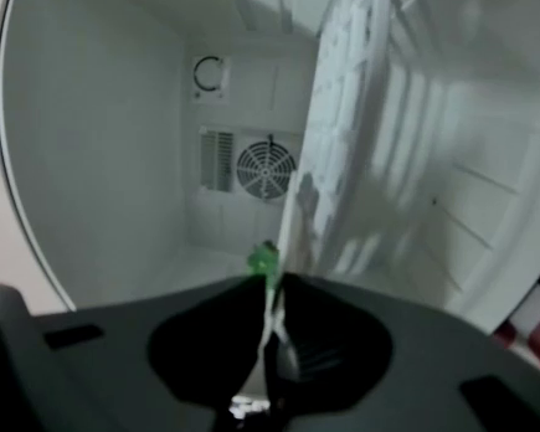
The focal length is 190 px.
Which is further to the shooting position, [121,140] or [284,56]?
[284,56]

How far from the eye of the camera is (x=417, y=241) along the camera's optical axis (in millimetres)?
248

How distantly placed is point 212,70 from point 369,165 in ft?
0.802

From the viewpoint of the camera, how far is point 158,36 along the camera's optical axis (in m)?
0.123

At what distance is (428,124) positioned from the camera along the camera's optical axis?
195mm

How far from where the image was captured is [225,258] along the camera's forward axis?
316 millimetres

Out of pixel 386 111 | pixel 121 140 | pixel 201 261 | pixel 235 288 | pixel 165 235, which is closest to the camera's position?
pixel 235 288

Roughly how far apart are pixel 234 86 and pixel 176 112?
84 mm

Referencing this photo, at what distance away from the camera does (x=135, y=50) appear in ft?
0.357

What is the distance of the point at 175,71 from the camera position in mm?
174

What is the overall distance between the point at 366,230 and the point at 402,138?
0.491 feet

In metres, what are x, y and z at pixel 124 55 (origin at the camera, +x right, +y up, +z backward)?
(-0.129, 0.135, -0.101)

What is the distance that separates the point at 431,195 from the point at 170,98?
1.251 feet

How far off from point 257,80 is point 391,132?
190 millimetres

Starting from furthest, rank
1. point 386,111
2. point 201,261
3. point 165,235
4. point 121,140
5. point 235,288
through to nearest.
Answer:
point 201,261, point 165,235, point 386,111, point 121,140, point 235,288

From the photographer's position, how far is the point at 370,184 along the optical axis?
0.248 metres

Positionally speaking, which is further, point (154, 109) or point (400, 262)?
point (400, 262)

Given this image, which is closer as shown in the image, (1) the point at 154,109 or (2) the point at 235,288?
(2) the point at 235,288

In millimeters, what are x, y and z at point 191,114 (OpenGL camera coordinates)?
(-106, 132, -215)

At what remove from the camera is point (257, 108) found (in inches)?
8.19

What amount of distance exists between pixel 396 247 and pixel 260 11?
0.374 meters

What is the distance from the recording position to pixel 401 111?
7.62 inches

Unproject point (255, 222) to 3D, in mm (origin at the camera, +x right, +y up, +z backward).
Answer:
(-23, -11, -292)
